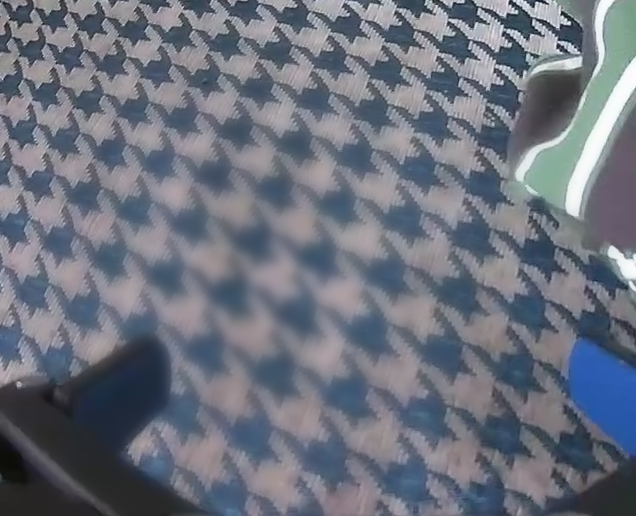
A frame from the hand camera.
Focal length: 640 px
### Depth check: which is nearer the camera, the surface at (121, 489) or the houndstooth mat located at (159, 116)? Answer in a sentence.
The surface at (121, 489) is the nearer one.

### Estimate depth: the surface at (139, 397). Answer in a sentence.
That's 12.6cm.

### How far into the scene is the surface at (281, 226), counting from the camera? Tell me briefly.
Looks like 22.8cm.

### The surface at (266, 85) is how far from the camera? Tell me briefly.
25.7cm.

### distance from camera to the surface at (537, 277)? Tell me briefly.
21.1cm, roughly.

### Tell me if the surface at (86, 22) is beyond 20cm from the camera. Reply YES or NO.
YES.

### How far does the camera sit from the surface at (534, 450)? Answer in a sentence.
The depth is 18.5cm.

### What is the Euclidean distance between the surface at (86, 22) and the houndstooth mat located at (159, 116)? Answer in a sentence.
I get 7.9cm.

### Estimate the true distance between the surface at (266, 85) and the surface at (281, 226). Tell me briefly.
6.7cm

